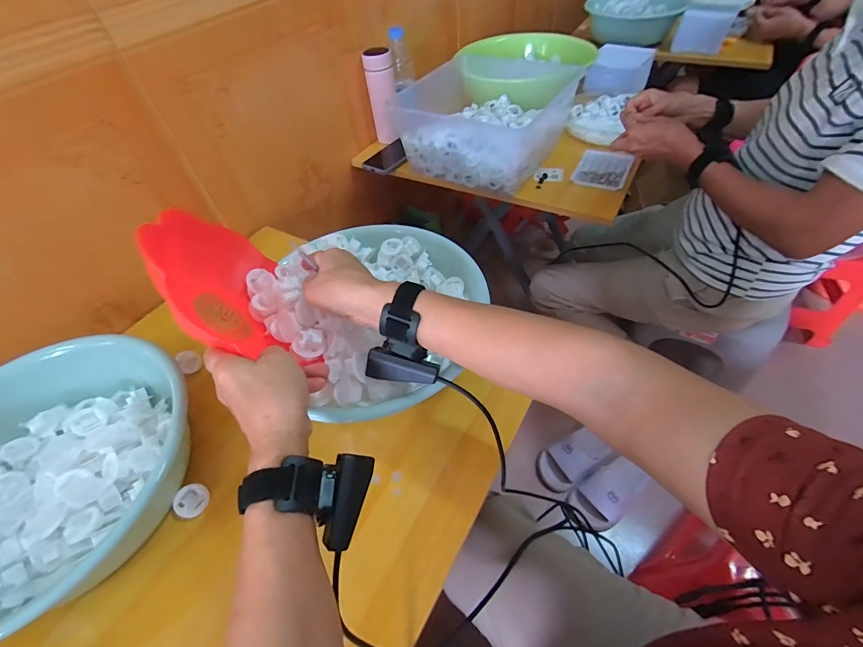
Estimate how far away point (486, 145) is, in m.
0.753
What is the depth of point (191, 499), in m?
0.415
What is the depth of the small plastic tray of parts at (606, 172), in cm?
76.0
